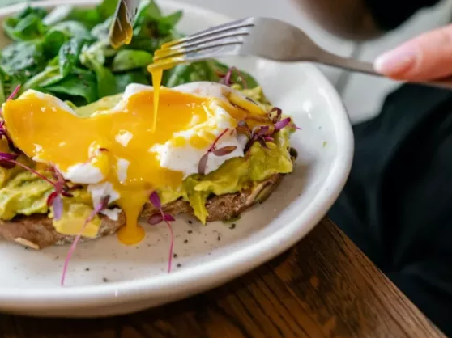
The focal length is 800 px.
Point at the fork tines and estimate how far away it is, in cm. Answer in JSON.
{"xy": [207, 40], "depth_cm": 34.2}
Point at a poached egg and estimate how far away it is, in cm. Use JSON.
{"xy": [129, 140], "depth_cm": 34.0}
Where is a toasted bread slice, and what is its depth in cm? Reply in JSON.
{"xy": [49, 235], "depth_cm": 33.3}
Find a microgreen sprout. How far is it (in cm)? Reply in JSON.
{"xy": [14, 162], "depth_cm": 34.0}
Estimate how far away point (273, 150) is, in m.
0.354
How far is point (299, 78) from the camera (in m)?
0.411
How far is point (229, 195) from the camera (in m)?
0.346
